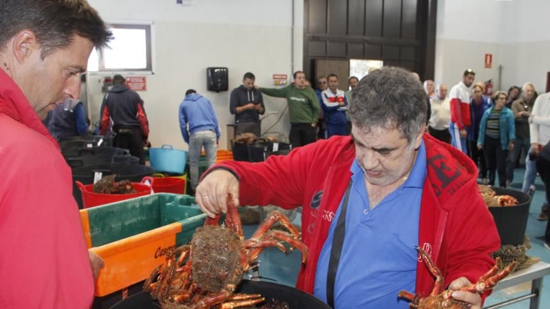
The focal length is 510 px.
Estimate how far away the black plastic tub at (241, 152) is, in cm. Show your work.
Endpoints: (240, 142), (240, 161)
True size ≈ 25.8 cm
Size in the image = 161 - 142 = 19 px
Distance = focal length * true size / size in the image = 510 * 25.8 / 19 = 692.5 cm
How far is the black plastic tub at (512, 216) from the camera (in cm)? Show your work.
Endpoints: (510, 188), (510, 245)
True size ≈ 32.6 cm
Size in the image = 245 - 188 = 57 px
Distance = focal length * true size / size in the image = 510 * 32.6 / 57 = 291.7 cm
